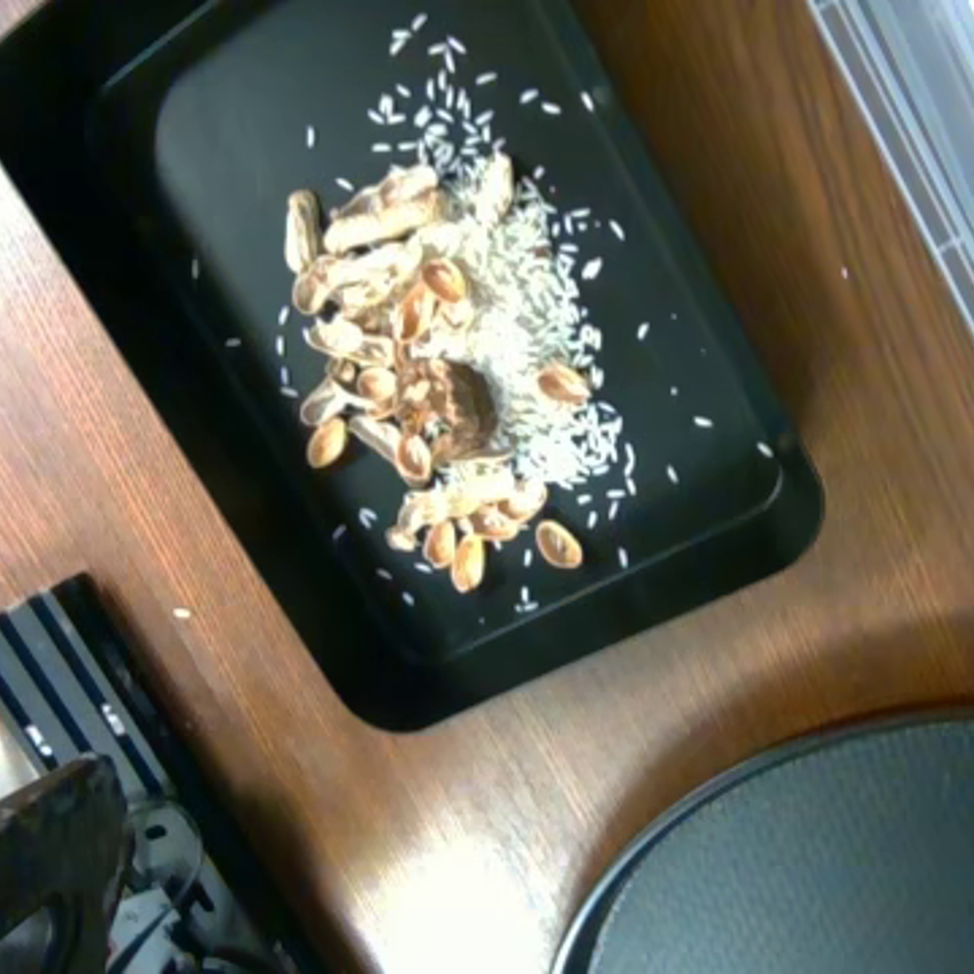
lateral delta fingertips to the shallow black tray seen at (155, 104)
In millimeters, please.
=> Maybe 146 millimeters to the left.
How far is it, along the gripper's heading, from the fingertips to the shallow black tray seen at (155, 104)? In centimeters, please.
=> 27.1 centimeters.
